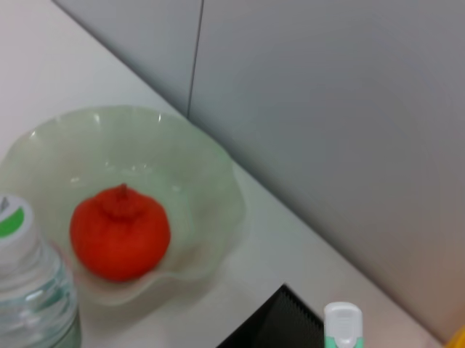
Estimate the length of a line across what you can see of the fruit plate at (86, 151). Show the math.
Actual size ≈ 20.8 cm
Edge pixels: (67, 114), (199, 278)
Size in pixels = √((199 − 67)² + (278 − 114)²) = 211 px
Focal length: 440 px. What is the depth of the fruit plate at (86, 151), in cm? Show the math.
Distance from the camera = focal length × actual size ÷ size in pixels = 440 × 20.8 ÷ 211 = 43.4 cm
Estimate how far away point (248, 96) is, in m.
0.479
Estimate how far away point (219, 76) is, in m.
0.499
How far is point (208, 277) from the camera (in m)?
0.413
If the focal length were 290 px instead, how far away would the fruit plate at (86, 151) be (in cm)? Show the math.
Distance from the camera = focal length × actual size ÷ size in pixels = 290 × 20.8 ÷ 211 = 28.6 cm
